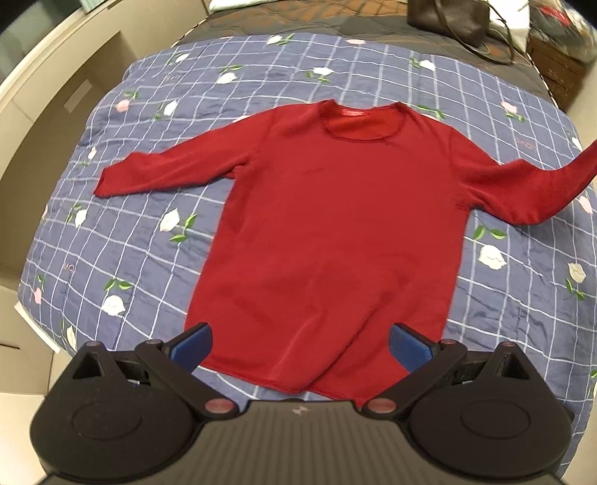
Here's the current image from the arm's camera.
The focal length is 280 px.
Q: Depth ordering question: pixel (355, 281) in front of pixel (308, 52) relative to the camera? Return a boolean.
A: True
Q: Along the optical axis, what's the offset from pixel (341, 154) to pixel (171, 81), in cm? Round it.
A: 16 cm.
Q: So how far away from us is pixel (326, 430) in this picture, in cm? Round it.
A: 5 cm.
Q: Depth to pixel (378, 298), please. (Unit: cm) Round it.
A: 36 cm.
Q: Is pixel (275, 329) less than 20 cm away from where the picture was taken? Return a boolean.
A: False
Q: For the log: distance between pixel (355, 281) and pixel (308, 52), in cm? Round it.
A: 62 cm.
